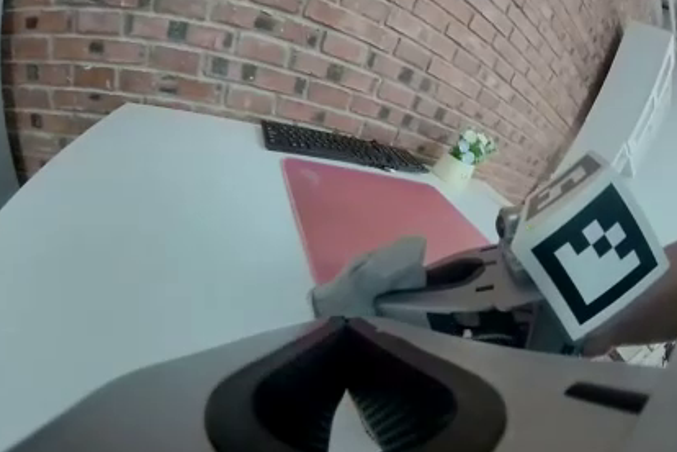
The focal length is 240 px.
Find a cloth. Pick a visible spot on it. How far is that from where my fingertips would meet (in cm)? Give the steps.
Where the fingertips would meet: at (360, 312), depth ≈ 11.0 cm
Cloth: at (375, 275), depth ≈ 18.7 cm
Ahead = object depth − fingertip depth = 18.7 − 11.0 = 7.7 cm
Right of the fingertips ≈ 1.7 cm
Down from the fingertips ≈ 0.7 cm
Straight-line distance = √(ahead² + right² + down²) = √(7.7² + 1.7² + 0.7²) = 7.9 cm
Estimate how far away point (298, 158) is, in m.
0.474
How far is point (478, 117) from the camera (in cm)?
79.1
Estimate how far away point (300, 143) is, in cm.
49.2
